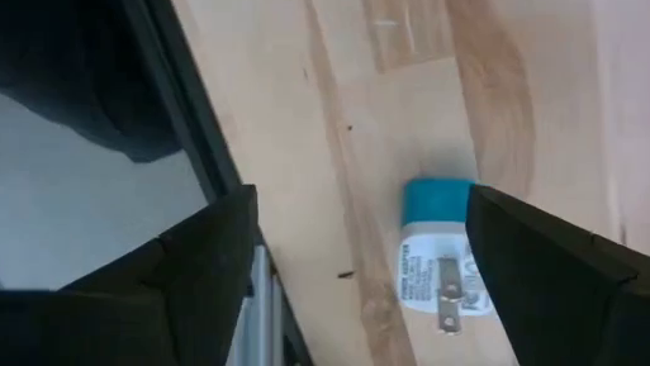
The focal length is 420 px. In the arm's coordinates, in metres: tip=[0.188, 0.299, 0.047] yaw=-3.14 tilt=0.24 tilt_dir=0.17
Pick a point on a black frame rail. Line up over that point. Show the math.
Black frame rail: pixel (169, 100)
Going straight down, the gripper lands at: (392, 132)
Offset right in the picture ≈ -0.092 m
Offset up in the picture ≈ 0.006 m
Picture right, in the arm's axes = (cos(yaw), sin(yaw)) = (cos(-3.14), sin(-3.14)) = (-1.000, -0.002)
Picture up, in the arm's axes = (-sin(yaw), cos(yaw)) = (0.002, -1.000)
Move = offset right × picture right + offset up × picture up = -0.092 × (-1.000, -0.002) + 0.006 × (0.002, -1.000) = (0.092, -0.006) m
New position = tip + move = (0.188, 0.299) + (0.092, -0.006) = (0.280, 0.293) m
Distance to move = √(0.092² + (-0.006)²) = 0.092 m
Lined up before moving (within 0.02 m)? 0.092 ≥ 0.02, so no
